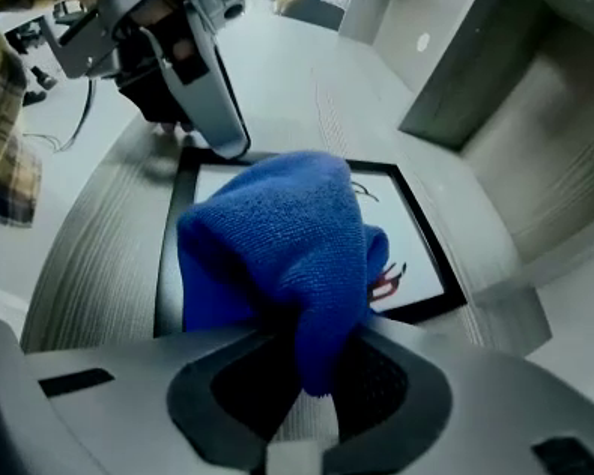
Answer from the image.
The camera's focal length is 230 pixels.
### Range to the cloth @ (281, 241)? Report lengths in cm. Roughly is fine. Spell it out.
nine centimetres

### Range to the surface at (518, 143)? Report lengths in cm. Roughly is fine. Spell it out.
twenty-one centimetres

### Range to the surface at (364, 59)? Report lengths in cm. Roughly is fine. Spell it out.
forty-seven centimetres

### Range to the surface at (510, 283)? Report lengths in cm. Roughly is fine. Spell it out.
nineteen centimetres

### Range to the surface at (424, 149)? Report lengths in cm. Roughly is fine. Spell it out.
twenty-eight centimetres

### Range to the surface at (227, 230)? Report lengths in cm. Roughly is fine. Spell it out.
ten centimetres

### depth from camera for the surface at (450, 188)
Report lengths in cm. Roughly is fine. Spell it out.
twenty-five centimetres

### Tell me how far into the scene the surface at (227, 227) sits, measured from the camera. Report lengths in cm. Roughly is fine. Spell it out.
ten centimetres

